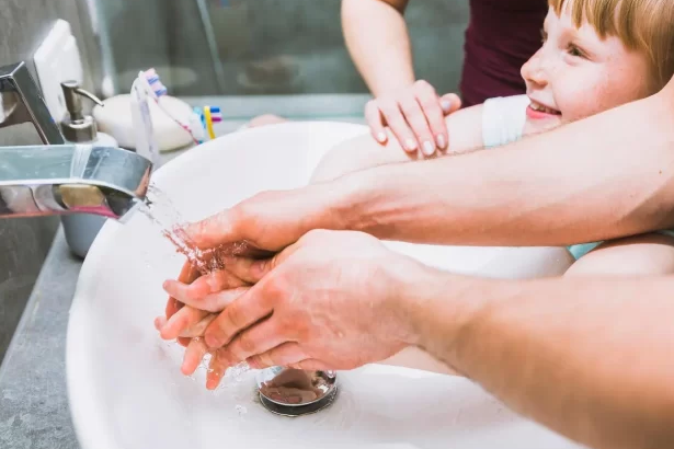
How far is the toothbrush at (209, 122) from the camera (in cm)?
107.0
